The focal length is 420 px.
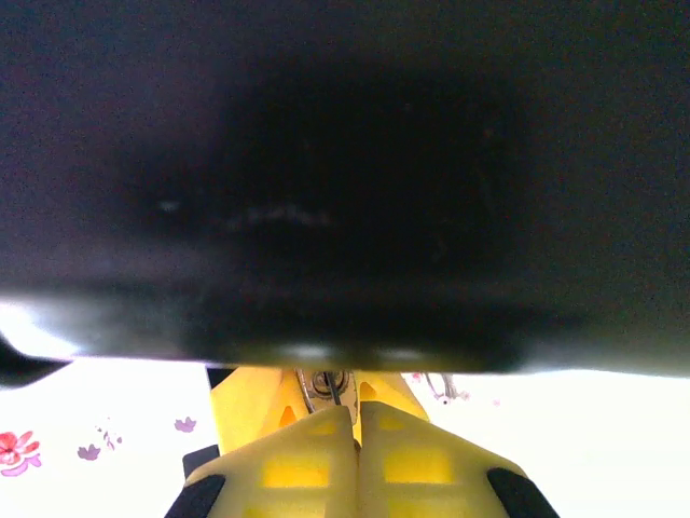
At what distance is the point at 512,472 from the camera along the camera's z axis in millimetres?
62

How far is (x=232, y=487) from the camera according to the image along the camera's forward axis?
60 millimetres

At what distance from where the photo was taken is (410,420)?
8.0 cm

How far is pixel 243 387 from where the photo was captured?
11.5 centimetres

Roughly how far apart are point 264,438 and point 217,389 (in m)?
0.055

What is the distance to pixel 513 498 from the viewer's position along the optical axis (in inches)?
2.20

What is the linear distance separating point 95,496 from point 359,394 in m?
0.884

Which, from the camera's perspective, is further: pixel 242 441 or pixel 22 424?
pixel 22 424

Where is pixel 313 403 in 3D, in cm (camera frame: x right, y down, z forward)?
(-0.9, 3.6, 10.6)

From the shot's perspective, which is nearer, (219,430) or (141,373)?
(219,430)

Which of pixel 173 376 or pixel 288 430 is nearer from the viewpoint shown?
pixel 288 430

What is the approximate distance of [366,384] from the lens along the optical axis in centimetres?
11.2

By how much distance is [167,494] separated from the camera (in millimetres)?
761

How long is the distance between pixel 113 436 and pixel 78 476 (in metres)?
0.094

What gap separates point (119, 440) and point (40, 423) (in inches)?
5.57

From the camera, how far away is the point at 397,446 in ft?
0.233

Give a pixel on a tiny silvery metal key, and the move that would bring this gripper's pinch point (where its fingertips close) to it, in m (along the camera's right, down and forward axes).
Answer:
(326,386), offset (-0.007, -0.005, 0.012)

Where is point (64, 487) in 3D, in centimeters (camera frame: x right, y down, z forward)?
(-51.2, 41.0, 75.0)
